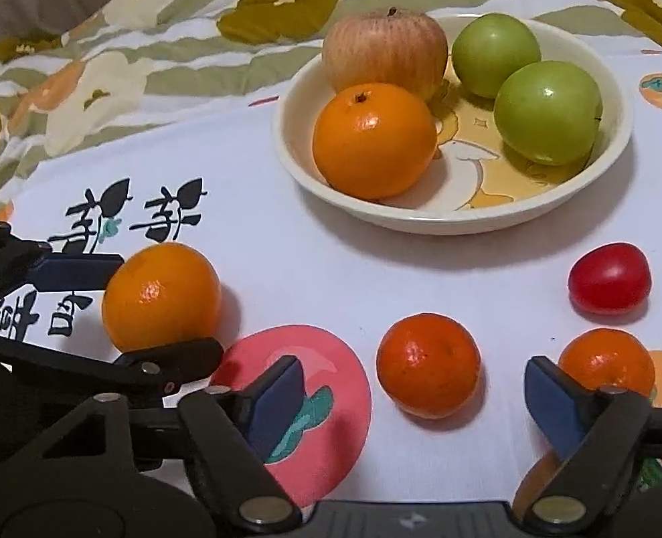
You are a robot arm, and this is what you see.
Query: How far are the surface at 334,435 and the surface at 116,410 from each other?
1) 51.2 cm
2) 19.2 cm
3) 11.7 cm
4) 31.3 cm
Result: 3
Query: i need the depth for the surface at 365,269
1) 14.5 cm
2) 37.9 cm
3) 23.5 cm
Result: 3
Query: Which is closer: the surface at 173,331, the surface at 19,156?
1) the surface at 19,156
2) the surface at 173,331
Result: 2
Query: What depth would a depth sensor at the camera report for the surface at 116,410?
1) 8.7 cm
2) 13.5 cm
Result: 1
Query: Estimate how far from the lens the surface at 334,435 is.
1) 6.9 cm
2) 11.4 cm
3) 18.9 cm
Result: 3
